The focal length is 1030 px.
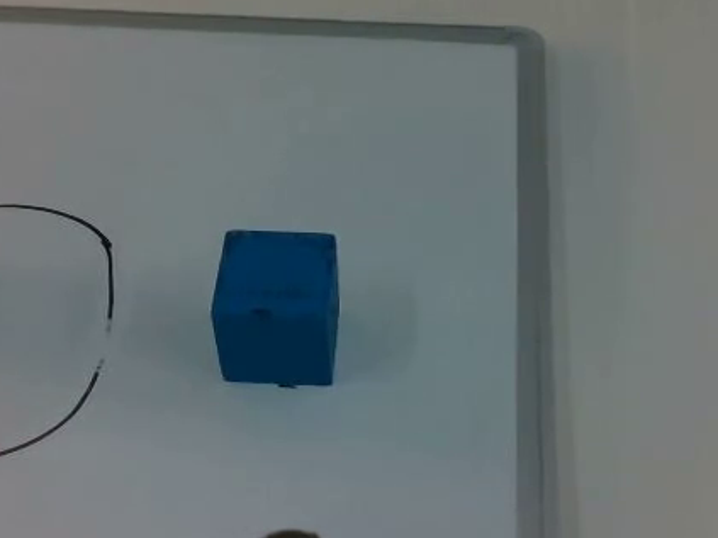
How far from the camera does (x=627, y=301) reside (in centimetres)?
50.3

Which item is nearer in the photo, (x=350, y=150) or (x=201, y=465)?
(x=201, y=465)

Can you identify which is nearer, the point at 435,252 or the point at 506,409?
the point at 506,409

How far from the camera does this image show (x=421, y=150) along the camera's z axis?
57.3cm

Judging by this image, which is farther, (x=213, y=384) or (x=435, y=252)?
(x=435, y=252)

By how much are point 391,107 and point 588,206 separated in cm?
12.8

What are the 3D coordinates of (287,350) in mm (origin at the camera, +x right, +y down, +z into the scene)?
(-31, 35, 442)

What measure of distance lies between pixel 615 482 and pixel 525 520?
46mm

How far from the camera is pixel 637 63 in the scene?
634mm

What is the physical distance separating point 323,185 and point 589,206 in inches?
5.58

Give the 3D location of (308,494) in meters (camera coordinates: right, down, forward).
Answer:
(-0.021, 0.094, 0.425)

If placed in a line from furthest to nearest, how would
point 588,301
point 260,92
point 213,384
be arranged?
point 260,92 > point 588,301 > point 213,384

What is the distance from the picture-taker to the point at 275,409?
17.92 inches

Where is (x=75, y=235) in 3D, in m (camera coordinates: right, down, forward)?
(-0.145, -0.017, 0.534)

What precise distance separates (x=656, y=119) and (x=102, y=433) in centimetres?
35.4

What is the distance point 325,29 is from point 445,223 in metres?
0.185

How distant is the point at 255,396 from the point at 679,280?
8.54 inches

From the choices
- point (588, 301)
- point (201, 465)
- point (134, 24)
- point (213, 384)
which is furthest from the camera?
point (134, 24)

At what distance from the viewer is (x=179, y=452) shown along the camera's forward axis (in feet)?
1.449

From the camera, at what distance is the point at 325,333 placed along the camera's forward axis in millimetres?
432

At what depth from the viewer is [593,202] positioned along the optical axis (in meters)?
0.551

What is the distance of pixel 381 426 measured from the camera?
0.447 metres

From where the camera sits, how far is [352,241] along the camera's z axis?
1.726ft
